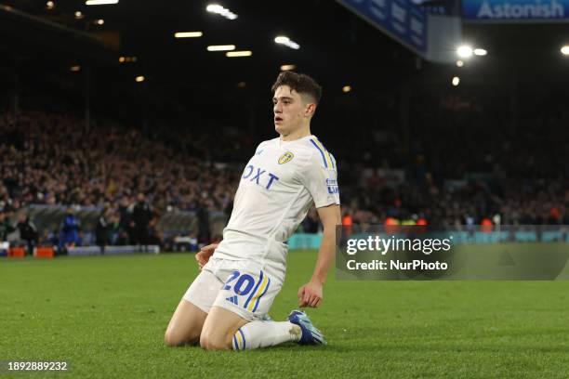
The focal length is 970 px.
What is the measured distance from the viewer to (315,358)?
6535 mm

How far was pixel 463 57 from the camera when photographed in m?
44.2

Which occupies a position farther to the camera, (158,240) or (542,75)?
(542,75)

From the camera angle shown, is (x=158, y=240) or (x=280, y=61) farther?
(x=280, y=61)

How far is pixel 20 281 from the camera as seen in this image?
16.2 meters

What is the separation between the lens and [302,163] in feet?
23.1

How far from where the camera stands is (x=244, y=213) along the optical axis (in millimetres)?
7152

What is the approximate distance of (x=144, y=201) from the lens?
30.9 m

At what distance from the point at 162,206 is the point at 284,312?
950 inches

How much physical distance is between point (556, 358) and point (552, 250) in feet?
50.8

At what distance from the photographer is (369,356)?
6.73 meters

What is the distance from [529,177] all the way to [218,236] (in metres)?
26.6

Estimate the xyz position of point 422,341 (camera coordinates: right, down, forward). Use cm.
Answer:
(112, 123, 787)

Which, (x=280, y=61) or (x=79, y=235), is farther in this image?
(x=280, y=61)

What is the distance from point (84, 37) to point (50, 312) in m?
26.1

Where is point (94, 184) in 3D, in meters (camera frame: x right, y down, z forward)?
(-6.41, -0.17, 32.69)

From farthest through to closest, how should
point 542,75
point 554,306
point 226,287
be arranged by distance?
1. point 542,75
2. point 554,306
3. point 226,287

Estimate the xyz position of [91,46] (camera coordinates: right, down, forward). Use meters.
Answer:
(-7.26, -5.37, 36.47)

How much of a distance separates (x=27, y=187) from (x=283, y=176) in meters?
24.1

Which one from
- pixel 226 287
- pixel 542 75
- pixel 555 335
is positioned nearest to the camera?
pixel 226 287

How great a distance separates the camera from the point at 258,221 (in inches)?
279

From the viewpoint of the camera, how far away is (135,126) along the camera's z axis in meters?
45.6

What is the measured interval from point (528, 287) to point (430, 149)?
137ft
